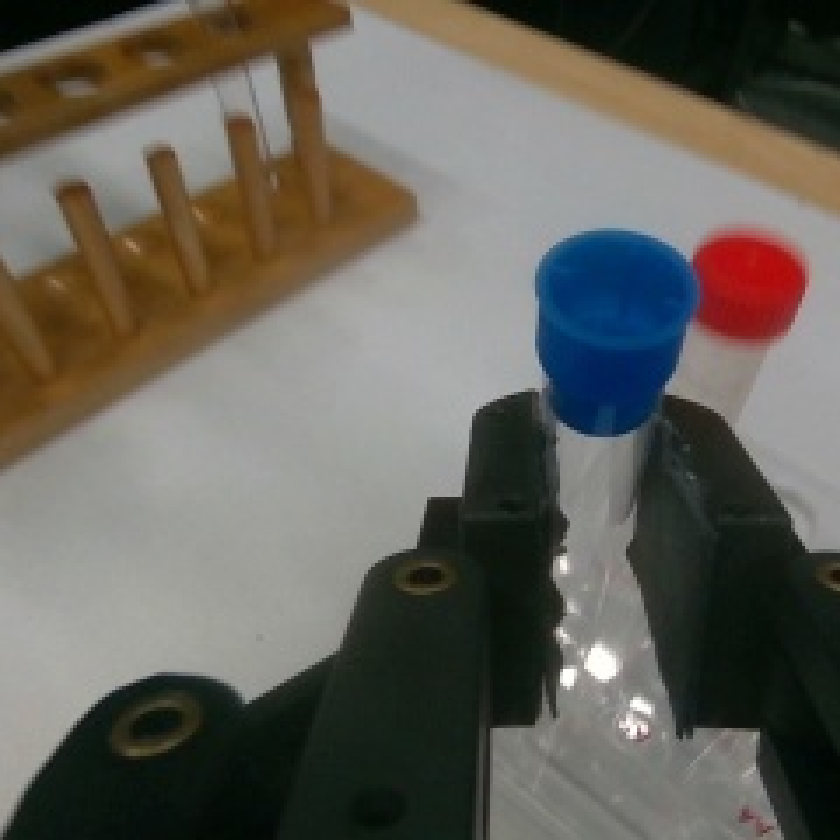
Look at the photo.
How wide must the gripper open to fit around the blue cap?
A: 1.2 cm
B: 2.6 cm
Answer: A
Estimate depth: the blue cap.
A: 2.0 cm
B: 3.0 cm
C: 4.3 cm
D: 6.3 cm
Answer: D
